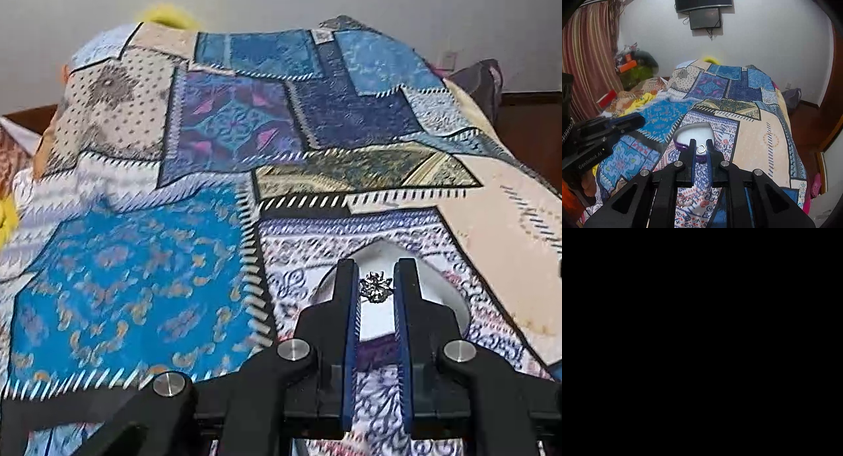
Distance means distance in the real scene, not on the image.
Euclidean the point at (301, 91)–the point at (205, 96) ... 17.7 cm
more distant: the point at (301, 91) or the point at (501, 118) ... the point at (501, 118)
the point at (303, 229) compared to the point at (190, 11), nearer ... the point at (303, 229)
the point at (205, 96) observed depth ... 62.2 cm
viewer distance to the point at (334, 89) ... 70.3 cm
the point at (334, 89) / the point at (501, 118) distance ... 142.3 cm
the point at (112, 326) camera depth ... 26.8 cm
